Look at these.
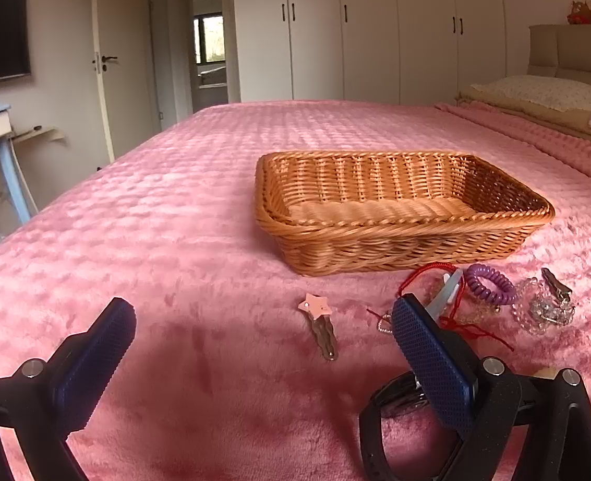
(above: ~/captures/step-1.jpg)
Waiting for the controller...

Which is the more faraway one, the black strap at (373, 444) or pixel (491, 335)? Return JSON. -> {"result": "pixel (491, 335)"}
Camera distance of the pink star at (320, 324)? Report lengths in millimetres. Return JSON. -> {"result_mm": 213}
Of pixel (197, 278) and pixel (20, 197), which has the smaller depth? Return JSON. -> {"result": "pixel (197, 278)"}
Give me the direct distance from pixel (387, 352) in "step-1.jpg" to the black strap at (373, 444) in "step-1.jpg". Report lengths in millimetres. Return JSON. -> {"result_mm": 77}
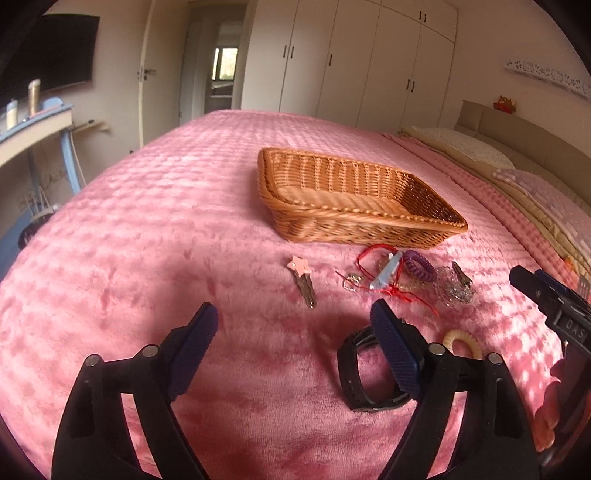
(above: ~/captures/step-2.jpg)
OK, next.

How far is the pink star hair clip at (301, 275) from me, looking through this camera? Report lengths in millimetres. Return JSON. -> {"result_mm": 208}
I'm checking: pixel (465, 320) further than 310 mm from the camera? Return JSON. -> {"result": false}
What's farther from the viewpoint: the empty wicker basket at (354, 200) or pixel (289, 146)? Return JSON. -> {"result": "pixel (289, 146)"}
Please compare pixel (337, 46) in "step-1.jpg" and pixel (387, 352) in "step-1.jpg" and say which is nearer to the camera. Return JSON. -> {"result": "pixel (387, 352) in \"step-1.jpg\""}
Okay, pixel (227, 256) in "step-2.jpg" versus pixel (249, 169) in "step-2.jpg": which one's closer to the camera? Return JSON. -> {"result": "pixel (227, 256) in \"step-2.jpg\""}
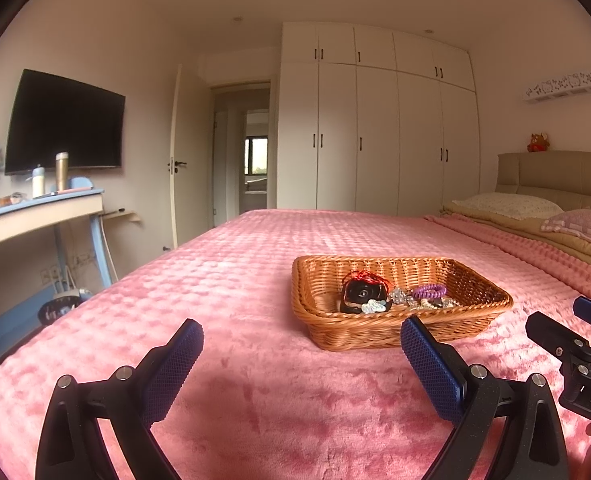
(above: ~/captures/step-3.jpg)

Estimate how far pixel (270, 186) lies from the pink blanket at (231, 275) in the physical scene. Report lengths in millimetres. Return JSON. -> {"result_mm": 2215}
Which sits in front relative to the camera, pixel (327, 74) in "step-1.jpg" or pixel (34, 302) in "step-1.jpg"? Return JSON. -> {"result": "pixel (34, 302) in \"step-1.jpg\""}
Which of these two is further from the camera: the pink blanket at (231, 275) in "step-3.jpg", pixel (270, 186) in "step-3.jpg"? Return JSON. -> {"result": "pixel (270, 186) in \"step-3.jpg\""}
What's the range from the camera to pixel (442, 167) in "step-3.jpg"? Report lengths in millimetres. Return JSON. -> {"result_mm": 2034}
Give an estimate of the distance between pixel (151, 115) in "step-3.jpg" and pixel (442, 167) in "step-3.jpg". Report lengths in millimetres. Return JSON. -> {"result_mm": 2697}
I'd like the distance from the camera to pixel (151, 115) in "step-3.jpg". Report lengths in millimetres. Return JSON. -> {"result_mm": 1658}
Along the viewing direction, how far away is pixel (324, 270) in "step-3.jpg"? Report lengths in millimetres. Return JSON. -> {"result_mm": 387}
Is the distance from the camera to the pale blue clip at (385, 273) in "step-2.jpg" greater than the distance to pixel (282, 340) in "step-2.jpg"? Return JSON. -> {"result": true}
